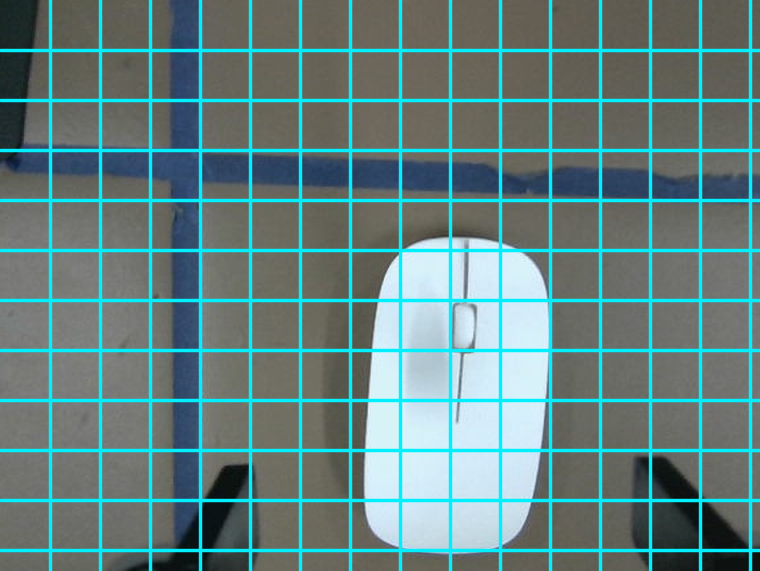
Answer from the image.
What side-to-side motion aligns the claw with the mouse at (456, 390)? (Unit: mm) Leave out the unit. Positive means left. -7
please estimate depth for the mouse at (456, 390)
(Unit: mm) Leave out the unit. 197
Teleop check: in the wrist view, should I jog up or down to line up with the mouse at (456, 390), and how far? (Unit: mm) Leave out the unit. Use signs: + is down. -11
